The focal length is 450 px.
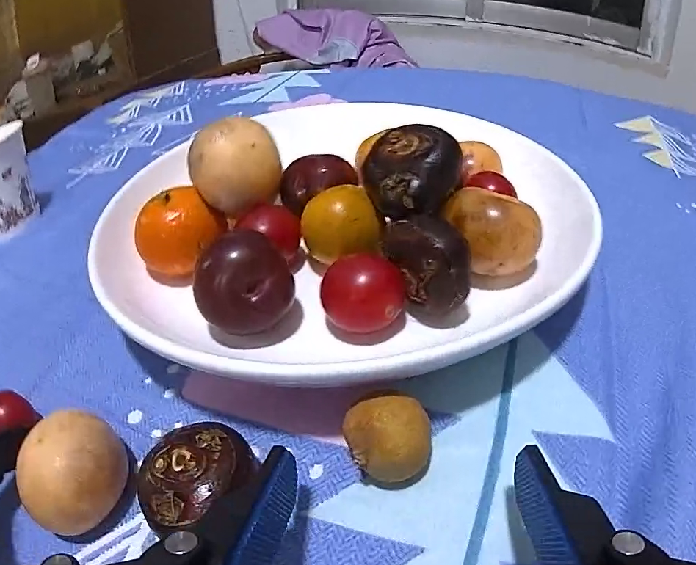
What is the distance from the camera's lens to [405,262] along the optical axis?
166 mm

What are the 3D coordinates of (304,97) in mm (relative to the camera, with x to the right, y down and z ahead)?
(-50, -194, 448)

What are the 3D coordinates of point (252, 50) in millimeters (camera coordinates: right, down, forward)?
(-334, -769, 1341)

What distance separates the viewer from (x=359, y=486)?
0.445 feet

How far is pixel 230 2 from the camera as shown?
123.7 centimetres

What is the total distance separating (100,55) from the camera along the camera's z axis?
1.284m

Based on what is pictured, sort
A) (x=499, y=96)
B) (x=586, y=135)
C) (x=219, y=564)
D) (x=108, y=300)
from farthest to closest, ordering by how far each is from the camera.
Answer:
1. (x=499, y=96)
2. (x=586, y=135)
3. (x=108, y=300)
4. (x=219, y=564)

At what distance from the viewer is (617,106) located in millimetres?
437

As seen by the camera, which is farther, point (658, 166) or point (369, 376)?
point (658, 166)

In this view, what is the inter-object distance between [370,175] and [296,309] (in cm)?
6.5

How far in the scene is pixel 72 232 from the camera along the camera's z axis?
11.33 inches

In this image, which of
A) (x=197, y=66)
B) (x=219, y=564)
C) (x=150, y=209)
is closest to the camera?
(x=219, y=564)

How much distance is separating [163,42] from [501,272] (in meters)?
1.302

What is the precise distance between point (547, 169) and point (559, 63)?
1.136 metres

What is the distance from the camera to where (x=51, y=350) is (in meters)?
0.196

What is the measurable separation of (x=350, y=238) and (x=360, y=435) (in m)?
0.089

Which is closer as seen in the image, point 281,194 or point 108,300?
point 108,300

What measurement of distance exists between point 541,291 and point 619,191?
0.174 m

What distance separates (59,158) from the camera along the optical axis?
42.9 centimetres

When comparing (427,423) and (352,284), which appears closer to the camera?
(427,423)

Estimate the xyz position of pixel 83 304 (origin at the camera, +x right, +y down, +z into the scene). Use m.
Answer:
(-0.147, 0.008, 0.220)

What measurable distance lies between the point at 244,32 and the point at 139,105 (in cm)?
97.9

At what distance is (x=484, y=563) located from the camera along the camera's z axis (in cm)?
11.1
